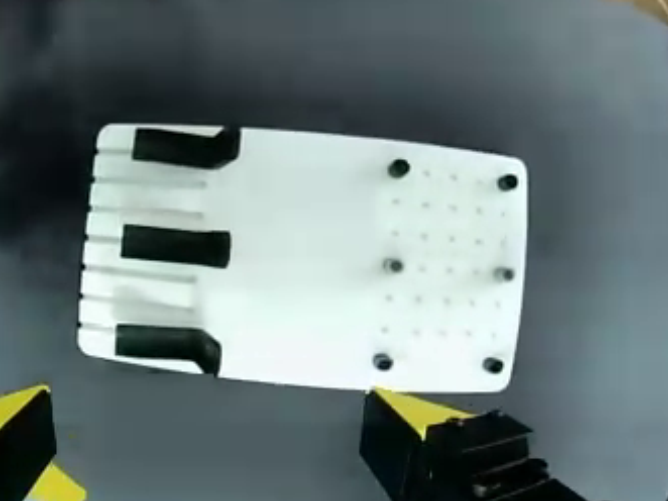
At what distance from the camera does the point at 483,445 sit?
0.085 meters

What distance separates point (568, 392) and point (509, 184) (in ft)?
0.547

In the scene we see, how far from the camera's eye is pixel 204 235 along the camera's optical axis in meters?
0.239

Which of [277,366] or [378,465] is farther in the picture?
[277,366]

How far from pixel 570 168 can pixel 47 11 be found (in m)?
0.437

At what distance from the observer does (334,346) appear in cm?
26.2

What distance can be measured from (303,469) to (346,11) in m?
0.323

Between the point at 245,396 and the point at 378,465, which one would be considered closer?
the point at 378,465

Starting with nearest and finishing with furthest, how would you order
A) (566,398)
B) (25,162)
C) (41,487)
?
(41,487), (25,162), (566,398)

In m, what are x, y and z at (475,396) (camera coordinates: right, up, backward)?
(0.104, -0.100, -0.278)

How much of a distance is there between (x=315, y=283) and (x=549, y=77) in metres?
0.251

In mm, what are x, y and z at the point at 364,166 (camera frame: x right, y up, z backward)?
(20, 52, -268)

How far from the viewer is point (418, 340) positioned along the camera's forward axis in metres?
0.268

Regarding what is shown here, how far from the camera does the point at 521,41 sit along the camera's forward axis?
0.968 ft

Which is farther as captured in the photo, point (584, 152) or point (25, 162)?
point (584, 152)

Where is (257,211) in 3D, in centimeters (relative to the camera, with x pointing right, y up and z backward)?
(-4.7, 2.4, -25.9)

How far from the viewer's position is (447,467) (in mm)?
84

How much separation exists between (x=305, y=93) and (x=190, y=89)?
0.257 feet

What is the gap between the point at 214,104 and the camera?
0.873 feet

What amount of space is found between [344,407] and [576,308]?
0.628 ft

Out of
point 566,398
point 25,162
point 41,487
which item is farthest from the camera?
point 566,398

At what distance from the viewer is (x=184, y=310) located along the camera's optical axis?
252 mm

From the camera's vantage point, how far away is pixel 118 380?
0.826 feet
